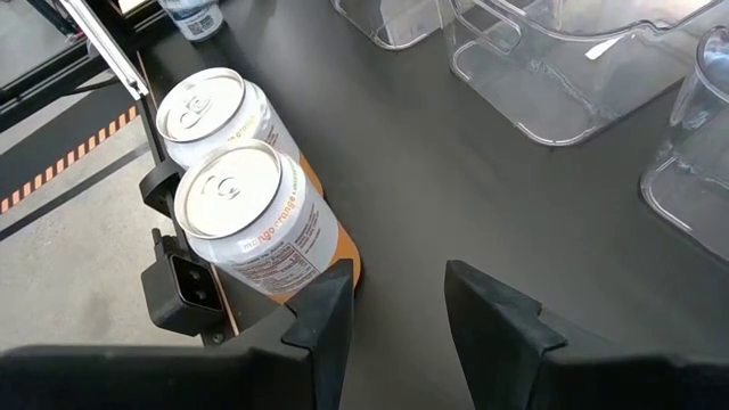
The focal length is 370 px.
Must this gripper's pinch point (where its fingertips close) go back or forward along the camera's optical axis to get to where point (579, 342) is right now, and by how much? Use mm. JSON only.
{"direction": "back", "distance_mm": 49}

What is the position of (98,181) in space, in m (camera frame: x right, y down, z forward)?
(-1.271, -0.119, 1.741)

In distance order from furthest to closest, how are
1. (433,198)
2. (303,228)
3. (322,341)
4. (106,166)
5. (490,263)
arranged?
1. (106,166)
2. (433,198)
3. (490,263)
4. (303,228)
5. (322,341)

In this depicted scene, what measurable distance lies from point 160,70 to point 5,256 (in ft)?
6.058

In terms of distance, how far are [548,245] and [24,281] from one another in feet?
6.761

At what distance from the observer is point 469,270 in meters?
0.097

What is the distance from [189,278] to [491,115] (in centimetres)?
26.8

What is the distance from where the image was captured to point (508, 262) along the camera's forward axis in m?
0.246

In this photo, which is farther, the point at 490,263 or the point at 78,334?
the point at 78,334

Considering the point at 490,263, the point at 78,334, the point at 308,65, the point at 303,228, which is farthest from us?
the point at 78,334

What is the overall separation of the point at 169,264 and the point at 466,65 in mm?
281

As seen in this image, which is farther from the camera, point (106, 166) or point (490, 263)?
point (106, 166)

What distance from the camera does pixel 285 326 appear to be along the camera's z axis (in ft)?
0.212

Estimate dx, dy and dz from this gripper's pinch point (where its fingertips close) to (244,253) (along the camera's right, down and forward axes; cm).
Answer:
(-6.5, 0.3, 5.7)

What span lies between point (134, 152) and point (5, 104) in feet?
4.597

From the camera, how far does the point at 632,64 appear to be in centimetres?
21.1

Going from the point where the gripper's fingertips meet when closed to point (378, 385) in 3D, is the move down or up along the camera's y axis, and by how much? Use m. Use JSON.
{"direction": "down", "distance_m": 0.095}

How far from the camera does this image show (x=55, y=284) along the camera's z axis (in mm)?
1495

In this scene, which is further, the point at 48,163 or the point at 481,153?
the point at 48,163

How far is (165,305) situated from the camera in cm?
24.2

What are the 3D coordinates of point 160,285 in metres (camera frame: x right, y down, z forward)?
(-0.141, 0.054, 0.252)

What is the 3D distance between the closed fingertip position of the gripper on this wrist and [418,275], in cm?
15.5

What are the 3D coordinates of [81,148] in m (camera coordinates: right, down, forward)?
(-1.482, -0.303, 1.906)

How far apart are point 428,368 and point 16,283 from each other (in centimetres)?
203.6

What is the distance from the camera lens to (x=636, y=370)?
4.0 centimetres

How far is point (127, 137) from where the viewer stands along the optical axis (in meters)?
1.851

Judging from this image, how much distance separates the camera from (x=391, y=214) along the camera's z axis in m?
0.286
